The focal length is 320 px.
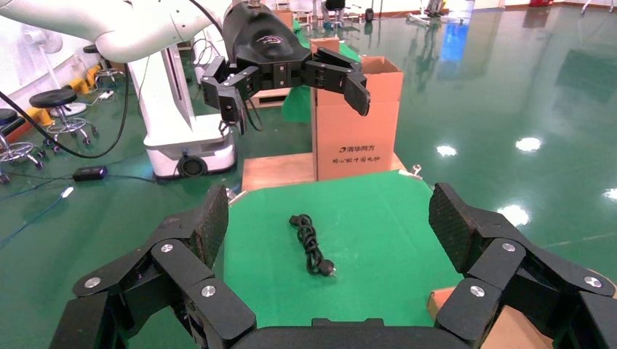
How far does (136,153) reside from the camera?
8.029 ft

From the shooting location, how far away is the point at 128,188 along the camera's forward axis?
2.069 metres

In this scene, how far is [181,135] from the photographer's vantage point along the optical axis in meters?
2.101

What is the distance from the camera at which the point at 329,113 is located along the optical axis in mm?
1472

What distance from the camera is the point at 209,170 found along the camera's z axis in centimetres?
218.9

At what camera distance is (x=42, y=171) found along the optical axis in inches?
89.58

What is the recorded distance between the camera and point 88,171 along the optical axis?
7.090 feet

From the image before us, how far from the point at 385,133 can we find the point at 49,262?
1776 millimetres

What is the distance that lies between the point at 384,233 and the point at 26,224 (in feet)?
6.820

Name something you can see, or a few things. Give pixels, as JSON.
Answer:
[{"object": "tall cardboard carton", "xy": [356, 123]}, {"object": "power cord", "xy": [312, 246]}]

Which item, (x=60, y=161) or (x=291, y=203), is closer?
(x=291, y=203)

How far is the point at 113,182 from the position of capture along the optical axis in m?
2.126

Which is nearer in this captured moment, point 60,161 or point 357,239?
point 357,239

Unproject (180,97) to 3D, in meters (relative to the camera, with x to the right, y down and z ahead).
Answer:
(-0.836, -0.522, 2.036)

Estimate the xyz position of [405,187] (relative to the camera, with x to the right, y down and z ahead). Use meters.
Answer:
(0.274, 0.029, 0.917)

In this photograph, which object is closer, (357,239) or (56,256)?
(357,239)

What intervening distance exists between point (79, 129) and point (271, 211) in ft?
9.066

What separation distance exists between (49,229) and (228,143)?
1114 mm
